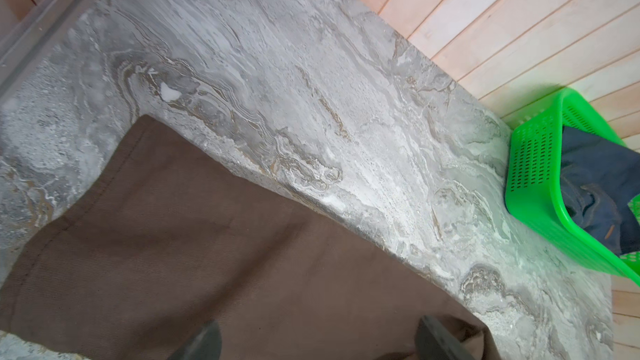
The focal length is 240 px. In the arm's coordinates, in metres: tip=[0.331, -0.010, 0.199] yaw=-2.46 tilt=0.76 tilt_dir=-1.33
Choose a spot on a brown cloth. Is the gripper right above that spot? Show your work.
Brown cloth: pixel (178, 247)
Where the gripper would land: (253, 282)
Gap right in the picture ≈ -0.072 m
Gap up in the picture ≈ 0.033 m
Picture right, in the arm's axes = (cos(yaw), sin(yaw)) = (cos(-2.46), sin(-2.46)) = (-0.777, -0.630)
Picture up, in the arm's axes = (-sin(yaw), cos(yaw)) = (0.630, -0.777)
Move = gap right × picture right + gap up × picture up = -0.072 × (-0.777, -0.630) + 0.033 × (0.630, -0.777) = (0.077, 0.020) m
New position = tip + move = (0.331, -0.010) + (0.077, 0.020) = (0.408, 0.010) m
Distance to move = √(0.077² + 0.020²) = 0.080 m
Lined up (within 0.02 m)? 0.080 ≥ 0.02, so no
